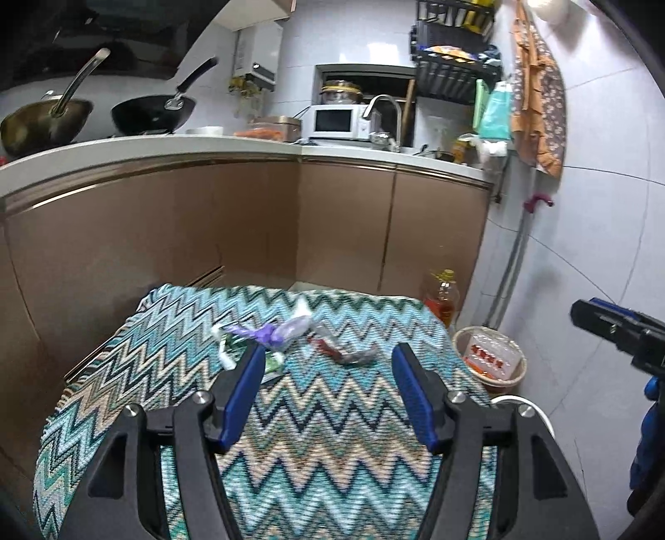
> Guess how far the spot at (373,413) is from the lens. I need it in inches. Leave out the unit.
10.9
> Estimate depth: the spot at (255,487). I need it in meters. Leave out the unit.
0.179
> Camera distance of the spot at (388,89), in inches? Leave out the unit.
58.0
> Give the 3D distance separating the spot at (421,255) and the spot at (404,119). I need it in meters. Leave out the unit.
0.875
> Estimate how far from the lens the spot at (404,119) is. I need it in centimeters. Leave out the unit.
128.6
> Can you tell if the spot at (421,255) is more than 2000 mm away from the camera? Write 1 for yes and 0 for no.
0
